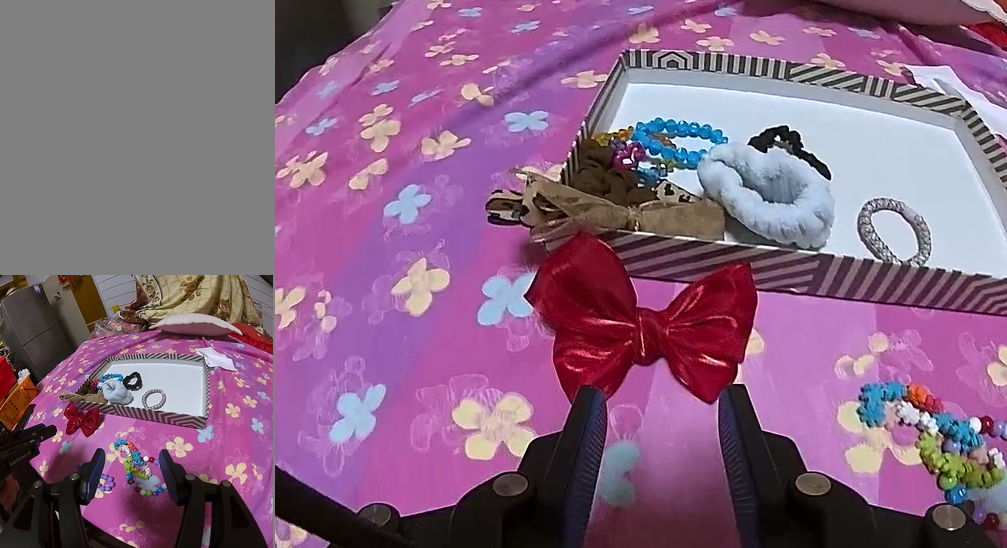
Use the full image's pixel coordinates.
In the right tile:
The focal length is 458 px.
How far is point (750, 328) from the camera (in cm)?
22.6
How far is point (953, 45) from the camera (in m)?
0.529
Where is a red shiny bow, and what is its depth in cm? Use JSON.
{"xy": [653, 329], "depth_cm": 21.6}
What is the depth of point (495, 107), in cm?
37.7
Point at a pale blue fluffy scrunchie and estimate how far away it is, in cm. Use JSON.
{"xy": [769, 195], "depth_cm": 25.8}
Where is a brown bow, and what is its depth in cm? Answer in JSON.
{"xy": [591, 218], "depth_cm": 21.9}
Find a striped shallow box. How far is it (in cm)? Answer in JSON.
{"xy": [828, 278], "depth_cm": 23.4}
